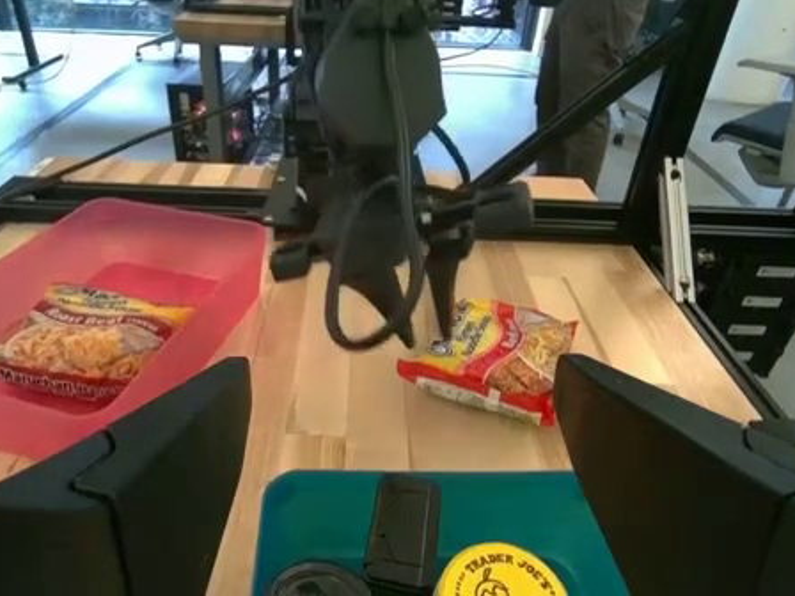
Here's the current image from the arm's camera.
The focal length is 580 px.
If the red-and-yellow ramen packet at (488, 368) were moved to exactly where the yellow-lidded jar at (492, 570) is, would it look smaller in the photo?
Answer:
no
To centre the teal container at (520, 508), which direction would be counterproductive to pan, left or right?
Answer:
left
